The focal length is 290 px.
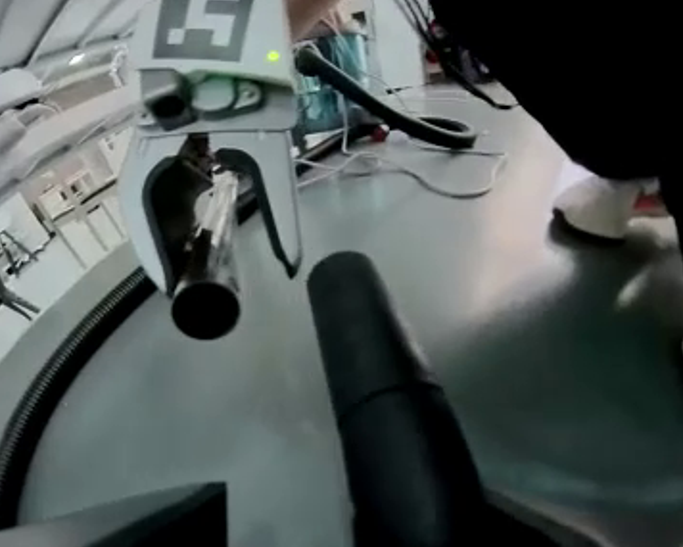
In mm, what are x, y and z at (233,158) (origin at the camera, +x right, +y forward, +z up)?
(-66, 173, 73)

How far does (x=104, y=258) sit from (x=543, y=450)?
0.78 m

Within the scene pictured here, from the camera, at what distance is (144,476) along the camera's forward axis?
14.9cm

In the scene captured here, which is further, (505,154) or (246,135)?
(505,154)

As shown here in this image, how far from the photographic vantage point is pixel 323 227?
413 millimetres

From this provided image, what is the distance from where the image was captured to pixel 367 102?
566mm

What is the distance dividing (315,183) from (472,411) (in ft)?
1.71

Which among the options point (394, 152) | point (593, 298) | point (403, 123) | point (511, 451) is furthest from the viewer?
point (394, 152)

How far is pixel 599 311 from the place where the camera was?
212mm

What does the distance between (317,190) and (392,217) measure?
0.20 meters

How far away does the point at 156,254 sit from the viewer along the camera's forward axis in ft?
0.55

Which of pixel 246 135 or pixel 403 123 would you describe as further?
pixel 403 123

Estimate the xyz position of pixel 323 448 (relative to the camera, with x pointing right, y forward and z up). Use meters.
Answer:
(-0.011, 0.157, -0.108)

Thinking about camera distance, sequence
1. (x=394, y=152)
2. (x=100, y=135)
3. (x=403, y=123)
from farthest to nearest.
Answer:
(x=100, y=135), (x=394, y=152), (x=403, y=123)

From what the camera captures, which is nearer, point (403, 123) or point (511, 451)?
point (511, 451)

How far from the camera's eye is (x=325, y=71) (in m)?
0.54

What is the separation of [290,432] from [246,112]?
0.20m

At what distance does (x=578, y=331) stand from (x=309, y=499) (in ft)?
0.80

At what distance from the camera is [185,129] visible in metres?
0.16

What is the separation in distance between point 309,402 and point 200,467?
0.297 ft

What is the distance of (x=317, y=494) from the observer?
0.13m

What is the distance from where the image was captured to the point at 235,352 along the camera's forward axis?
24.1 centimetres

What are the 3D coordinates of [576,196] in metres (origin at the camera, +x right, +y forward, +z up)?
(0.297, 0.318, 0.112)
